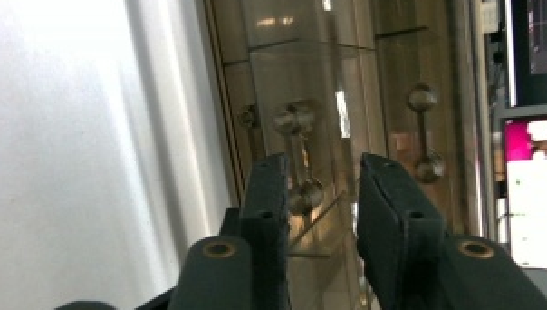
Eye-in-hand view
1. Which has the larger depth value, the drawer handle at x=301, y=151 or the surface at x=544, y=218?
the surface at x=544, y=218
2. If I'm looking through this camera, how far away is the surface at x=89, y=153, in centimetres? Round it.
approx. 12 centimetres
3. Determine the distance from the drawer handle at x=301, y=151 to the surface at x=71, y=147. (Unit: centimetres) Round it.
approx. 7 centimetres
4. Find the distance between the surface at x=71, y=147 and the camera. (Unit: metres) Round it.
approx. 0.11 metres
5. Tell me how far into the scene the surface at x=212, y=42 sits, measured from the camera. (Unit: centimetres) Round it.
approx. 17 centimetres
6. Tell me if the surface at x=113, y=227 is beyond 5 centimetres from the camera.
yes
